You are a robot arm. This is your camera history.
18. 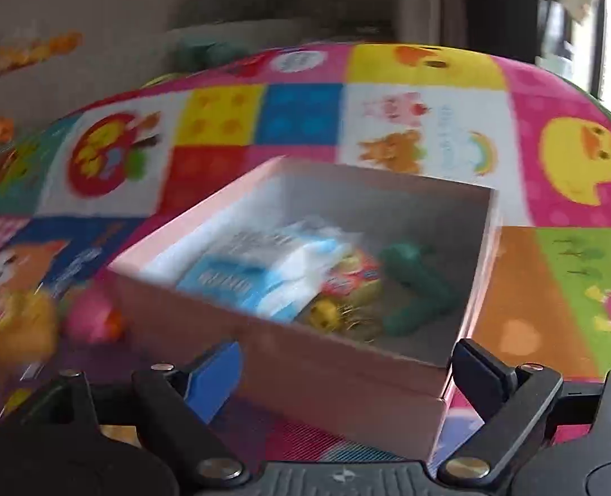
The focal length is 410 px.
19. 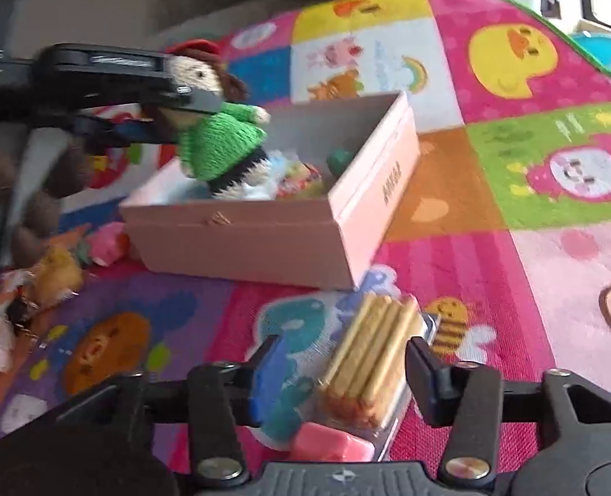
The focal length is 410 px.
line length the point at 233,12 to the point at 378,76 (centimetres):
87.8
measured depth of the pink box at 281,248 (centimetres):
25.4
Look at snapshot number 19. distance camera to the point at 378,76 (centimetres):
47.4
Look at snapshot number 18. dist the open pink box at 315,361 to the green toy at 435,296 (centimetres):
13.5
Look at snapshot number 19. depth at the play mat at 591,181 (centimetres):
27.4
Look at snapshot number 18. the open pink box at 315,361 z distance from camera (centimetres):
15.2
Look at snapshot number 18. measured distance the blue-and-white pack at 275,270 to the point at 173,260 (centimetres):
7.8
